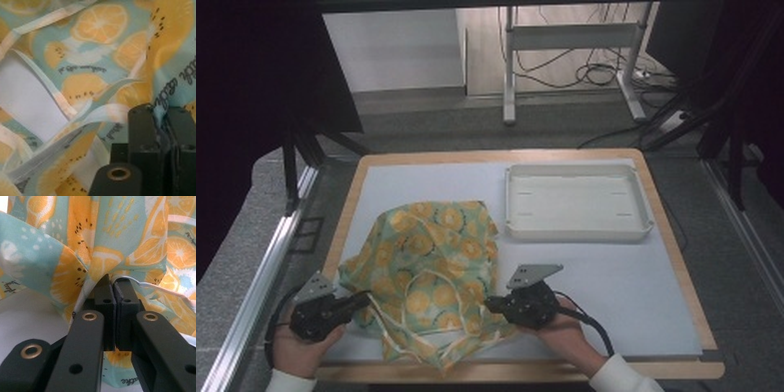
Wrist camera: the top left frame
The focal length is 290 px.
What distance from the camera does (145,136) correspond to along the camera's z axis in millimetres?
83

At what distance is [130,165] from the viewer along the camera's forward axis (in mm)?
72

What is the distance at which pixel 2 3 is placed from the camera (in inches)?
9.41

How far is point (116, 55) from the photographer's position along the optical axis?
20.4 cm

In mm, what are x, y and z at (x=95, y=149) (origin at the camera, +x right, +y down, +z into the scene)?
(-1, 25, 141)

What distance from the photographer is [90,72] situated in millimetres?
202

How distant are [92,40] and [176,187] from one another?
0.161 m

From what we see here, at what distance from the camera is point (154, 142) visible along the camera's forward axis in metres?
0.079

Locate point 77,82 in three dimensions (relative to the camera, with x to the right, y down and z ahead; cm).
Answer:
(-1.4, -1.1, 20.2)

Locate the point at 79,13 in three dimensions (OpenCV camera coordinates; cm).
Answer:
(-1.4, -6.7, 23.4)

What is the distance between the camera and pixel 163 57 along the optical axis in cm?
10.9

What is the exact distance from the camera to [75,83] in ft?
0.661

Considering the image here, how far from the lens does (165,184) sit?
8.5cm
